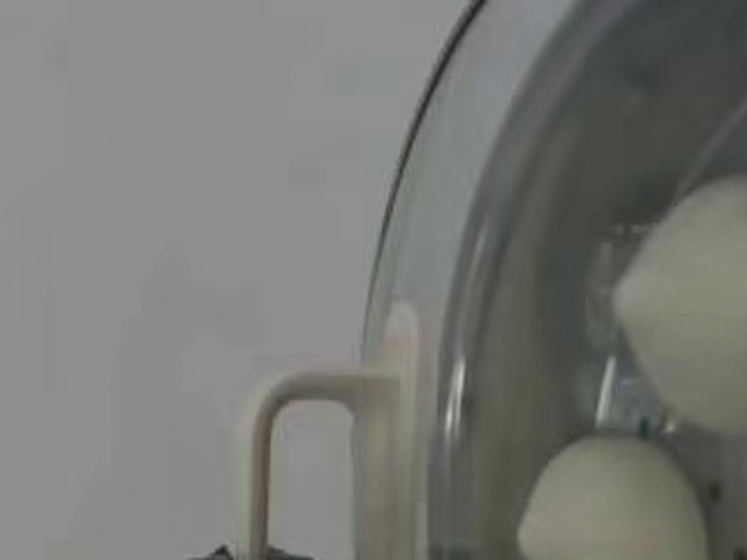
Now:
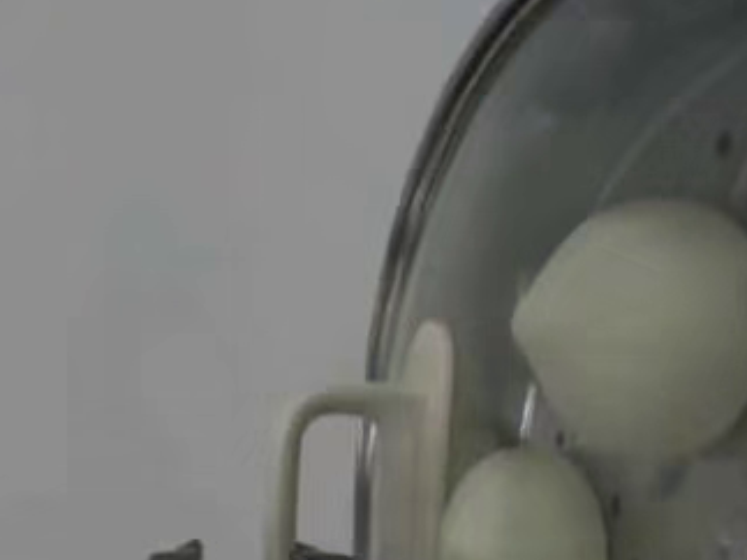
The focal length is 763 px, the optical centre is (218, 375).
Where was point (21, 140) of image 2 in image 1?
[60, 132]
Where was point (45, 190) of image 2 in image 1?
[84, 184]
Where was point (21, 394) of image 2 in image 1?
[61, 392]
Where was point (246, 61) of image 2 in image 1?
[287, 50]
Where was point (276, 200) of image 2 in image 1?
[318, 191]
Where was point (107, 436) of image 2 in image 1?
[149, 434]
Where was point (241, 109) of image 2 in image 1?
[283, 100]
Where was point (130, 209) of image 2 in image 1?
[171, 202]
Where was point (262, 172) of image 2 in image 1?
[304, 163]
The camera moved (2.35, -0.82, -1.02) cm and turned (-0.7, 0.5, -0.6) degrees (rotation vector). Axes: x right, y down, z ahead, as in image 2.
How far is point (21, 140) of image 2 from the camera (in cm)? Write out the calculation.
In image 1: (60, 132)
Lens distortion: small
Without the rotation = (60, 132) rotated by (0.7, -0.5, 0.6) degrees = (55, 120)
Parallax in x = 55 − 21 = 34 px
Pixels from centre = 55 − 218 = -163 px
Depth = (focal length × move right − pixels from centre × move ahead) / parallax = (763 × 2.35 − (-163) × (-1.02)) / 34 = (1793.05 − 166.26) / 34 = 1626.79 / 34 = 47.8 cm
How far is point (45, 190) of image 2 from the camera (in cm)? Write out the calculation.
In image 1: (84, 184)
Lens distortion: small
Without the rotation = (84, 184) rotated by (0.7, -0.5, 0.6) degrees = (79, 172)
Parallax in x = 79 − 45 = 34 px
Pixels from centre = 79 − 218 = -139 px
Depth = (focal length × move right − pixels from centre × move ahead) / parallax = (763 × 2.35 − (-139) × (-1.02)) / 34 = (1793.05 − 141.78) / 34 = 1651.27 / 34 = 48.6 cm
